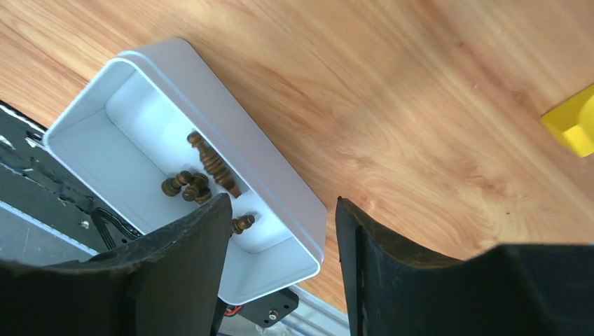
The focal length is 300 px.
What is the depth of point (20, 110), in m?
0.255
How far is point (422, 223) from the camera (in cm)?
25.7
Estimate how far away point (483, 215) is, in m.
0.245
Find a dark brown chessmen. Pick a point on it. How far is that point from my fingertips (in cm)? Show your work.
Where the fingertips would meet: pixel (281, 202), depth ≈ 14.9 cm
Dark brown chessmen: pixel (213, 162), depth ≈ 23.7 cm
Ahead = object depth − fingertip depth = 23.7 − 14.9 = 8.8 cm
Right of the fingertips ≈ -5.8 cm
Down from the fingertips ≈ -2.1 cm
Distance = √(ahead² + right² + down²) = √(8.8² + (-5.8)² + (-2.1)²) = 10.7 cm
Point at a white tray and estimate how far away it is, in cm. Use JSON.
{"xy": [136, 155], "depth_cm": 24.9}
